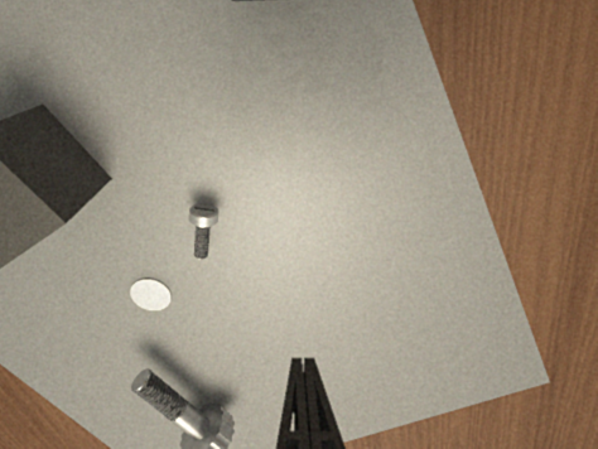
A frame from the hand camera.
[request] Along the approach vector, what's the offset from the TCP to the bolt near <184, 415>?
[reply] Approx. 78 millimeters.
[request] what in-plane offset gets the end effector aligned with the bolt near <202, 221> in the wrist cam view
[reply] Left: 45 millimeters, then up: 8 millimeters.
[request] How should I move, left or right, to get my gripper in line with the bolt near <184, 415>?
[reply] Left.
[request] Compute the lateral displacement of the cube near <19, 184> from the center of the fingertips.
[reply] Left: 108 millimeters.
[request] In the wrist camera's image, what's the vertical gap between the cube near <19, 184> and the gripper's pointing direction?
[reply] Up: 40 millimeters.
